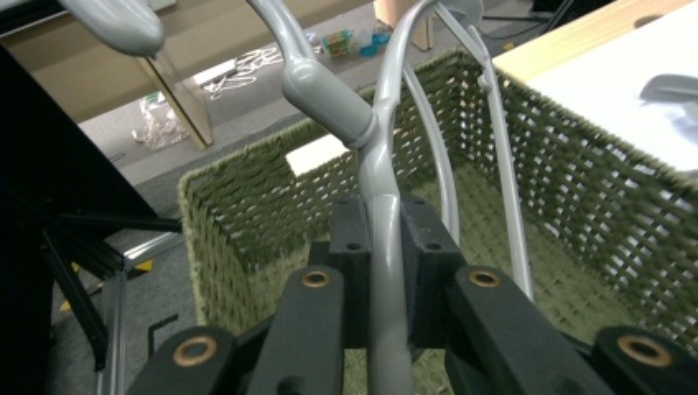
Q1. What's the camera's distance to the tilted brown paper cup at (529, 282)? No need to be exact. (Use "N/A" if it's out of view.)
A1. N/A

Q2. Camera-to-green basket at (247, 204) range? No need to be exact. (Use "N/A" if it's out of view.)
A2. 31 centimetres

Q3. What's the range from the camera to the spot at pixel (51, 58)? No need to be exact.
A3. 119 centimetres

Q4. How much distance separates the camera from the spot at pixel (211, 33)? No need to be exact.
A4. 138 centimetres

